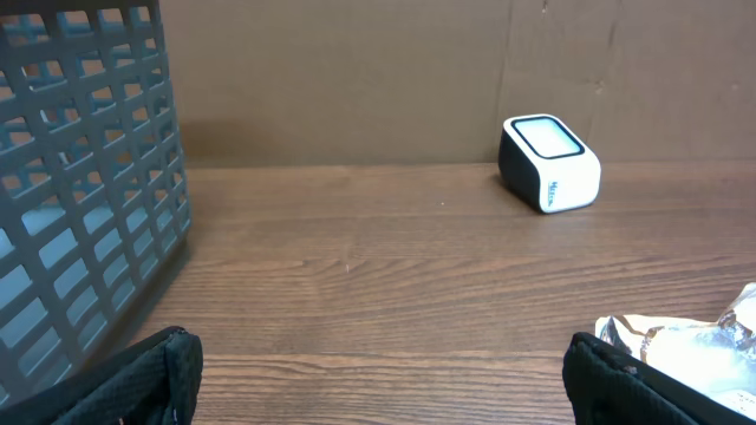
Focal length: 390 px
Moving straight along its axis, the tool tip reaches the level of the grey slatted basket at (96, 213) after 16.3 cm.
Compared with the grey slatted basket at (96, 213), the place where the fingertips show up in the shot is lower.
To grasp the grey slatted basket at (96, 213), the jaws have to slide left.
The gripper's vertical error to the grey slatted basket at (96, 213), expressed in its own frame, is 4.2 cm down.
